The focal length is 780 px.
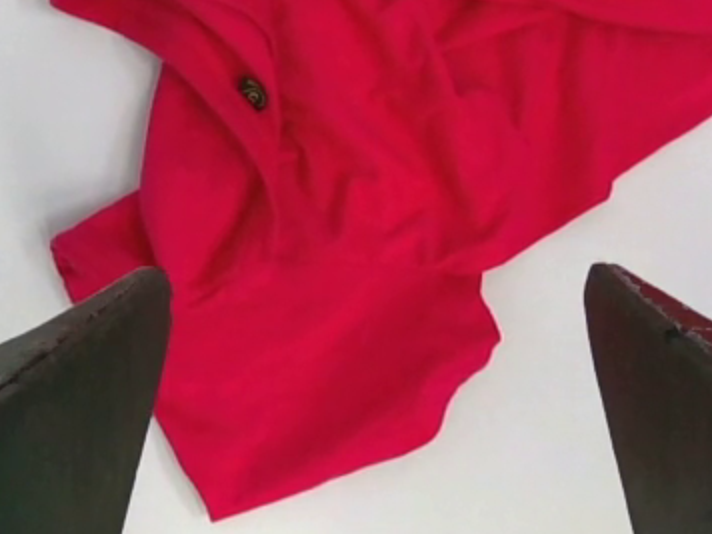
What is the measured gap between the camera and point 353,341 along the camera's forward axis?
0.401 metres

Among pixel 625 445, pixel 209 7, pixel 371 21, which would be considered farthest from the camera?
pixel 371 21

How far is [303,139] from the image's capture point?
38.9 centimetres

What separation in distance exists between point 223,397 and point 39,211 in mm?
126

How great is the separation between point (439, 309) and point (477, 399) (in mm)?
57

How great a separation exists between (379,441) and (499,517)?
0.087 m

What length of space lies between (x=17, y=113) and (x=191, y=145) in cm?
8.5

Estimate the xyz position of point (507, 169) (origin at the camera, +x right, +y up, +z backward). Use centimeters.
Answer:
(7.9, 5.1, -40.1)

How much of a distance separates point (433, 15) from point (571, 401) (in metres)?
0.220

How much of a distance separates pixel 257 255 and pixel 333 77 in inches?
3.85

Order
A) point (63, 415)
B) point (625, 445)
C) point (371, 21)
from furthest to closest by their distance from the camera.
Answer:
1. point (371, 21)
2. point (625, 445)
3. point (63, 415)

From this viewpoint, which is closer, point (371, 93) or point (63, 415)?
point (63, 415)

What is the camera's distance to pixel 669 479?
11.0cm

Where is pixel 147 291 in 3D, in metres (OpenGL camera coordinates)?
(-0.036, -0.004, -0.137)

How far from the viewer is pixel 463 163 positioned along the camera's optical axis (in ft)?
1.295

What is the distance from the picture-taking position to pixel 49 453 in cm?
10.0

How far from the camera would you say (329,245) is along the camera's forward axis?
1.294ft

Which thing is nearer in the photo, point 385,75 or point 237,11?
point 237,11

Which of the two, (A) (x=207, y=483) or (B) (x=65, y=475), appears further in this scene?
(A) (x=207, y=483)

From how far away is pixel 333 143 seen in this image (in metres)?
0.391

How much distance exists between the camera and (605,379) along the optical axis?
140mm

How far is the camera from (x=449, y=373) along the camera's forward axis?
39.0 cm

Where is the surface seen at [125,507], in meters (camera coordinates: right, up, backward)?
(-0.037, -0.038, -0.130)
